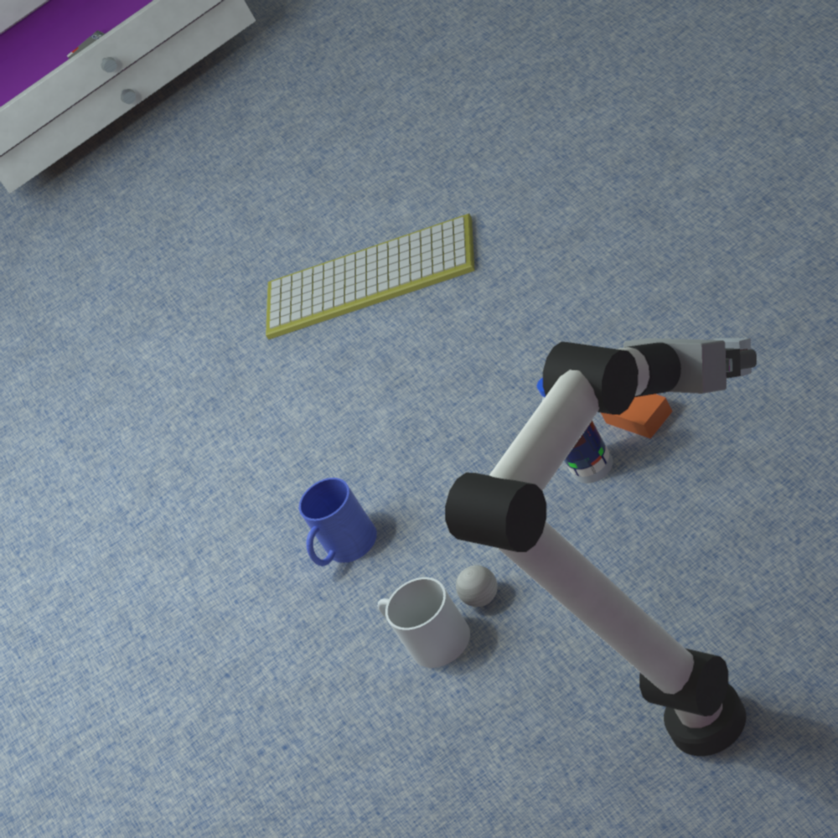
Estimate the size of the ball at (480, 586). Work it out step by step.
True size ~ 5.6 cm
Opposite edges: (456, 586), (497, 586)
Apparent size = 497 - 456 = 41 px
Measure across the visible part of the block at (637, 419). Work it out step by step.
True size ~ 7.5 cm
Opposite edges: (621, 428), (668, 405)
Apparent size = sqrt((668 - 621)**2 + (428 - 405)**2) = 52 px
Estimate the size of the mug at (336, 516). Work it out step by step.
True size ~ 12.4 cm
Opposite edges: (329, 477), (346, 562)
Apparent size = sqrt((346 - 329)**2 + (562 - 477)**2) = 87 px
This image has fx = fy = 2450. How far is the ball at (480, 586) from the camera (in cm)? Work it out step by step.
Depth = focal length * true size / apparent size = 2450 * 5.6 / 41 = 334.6 cm
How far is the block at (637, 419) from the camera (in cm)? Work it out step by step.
Depth = focal length * true size / apparent size = 2450 * 7.5 / 52 = 353.4 cm
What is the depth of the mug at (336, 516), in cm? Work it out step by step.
Depth = focal length * true size / apparent size = 2450 * 12.4 / 87 = 349.2 cm
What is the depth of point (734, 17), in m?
4.00
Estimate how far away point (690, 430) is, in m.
3.41
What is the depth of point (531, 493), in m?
2.61
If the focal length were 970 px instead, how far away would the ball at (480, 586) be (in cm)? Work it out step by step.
Depth = focal length * true size / apparent size = 970 * 5.6 / 41 = 132.5 cm
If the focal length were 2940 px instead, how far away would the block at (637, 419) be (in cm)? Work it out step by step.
Depth = focal length * true size / apparent size = 2940 * 7.5 / 52 = 424.0 cm
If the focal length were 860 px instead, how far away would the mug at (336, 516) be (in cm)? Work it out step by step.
Depth = focal length * true size / apparent size = 860 * 12.4 / 87 = 122.6 cm
